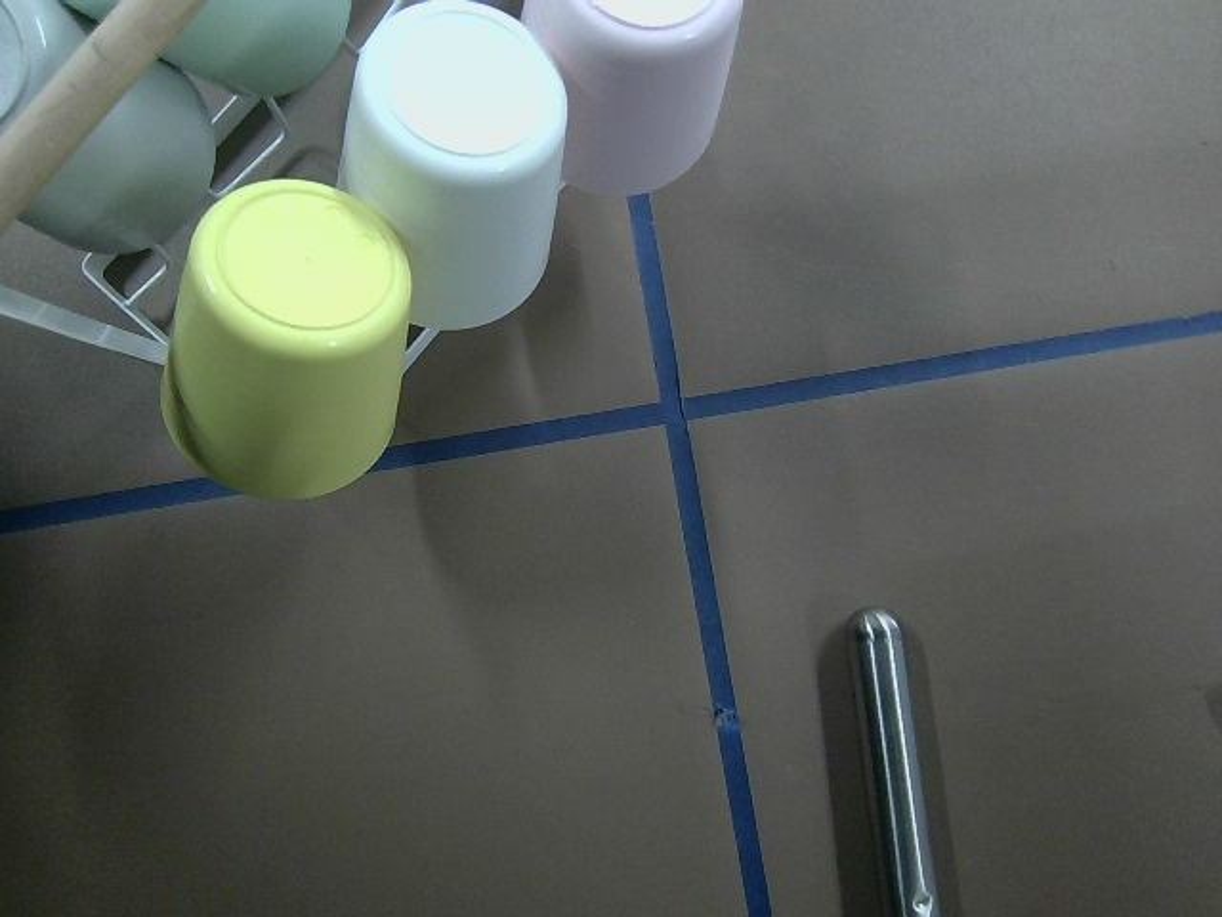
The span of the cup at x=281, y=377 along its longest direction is 10cm.
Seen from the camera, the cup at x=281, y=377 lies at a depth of 23cm.
